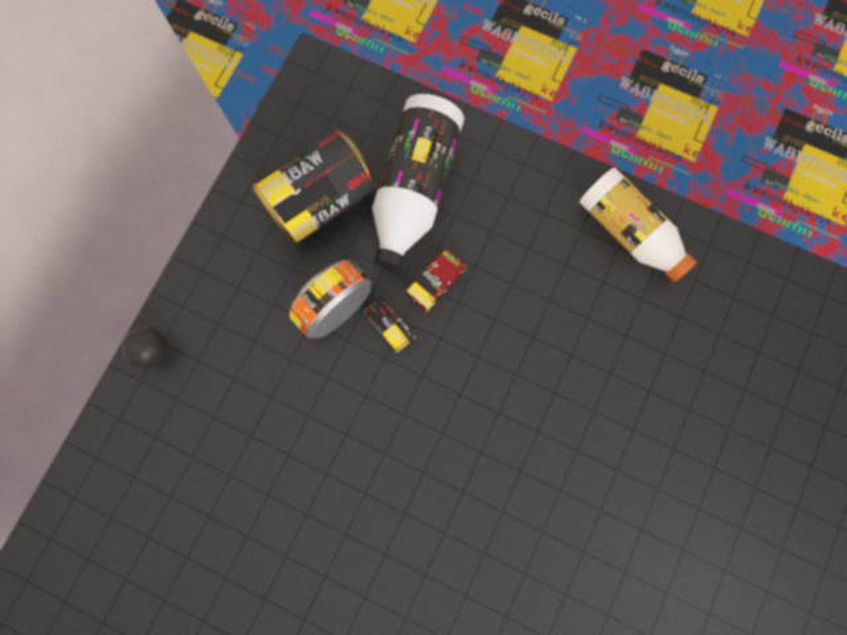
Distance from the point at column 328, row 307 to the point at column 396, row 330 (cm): 9
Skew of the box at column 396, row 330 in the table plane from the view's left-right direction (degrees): 51
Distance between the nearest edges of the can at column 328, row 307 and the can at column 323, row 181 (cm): 5
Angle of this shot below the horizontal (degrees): 79
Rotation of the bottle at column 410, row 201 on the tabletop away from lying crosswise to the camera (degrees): 74
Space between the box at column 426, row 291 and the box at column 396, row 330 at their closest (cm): 2
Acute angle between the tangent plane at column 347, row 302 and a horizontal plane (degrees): 89
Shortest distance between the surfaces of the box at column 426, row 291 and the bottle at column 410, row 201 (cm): 2
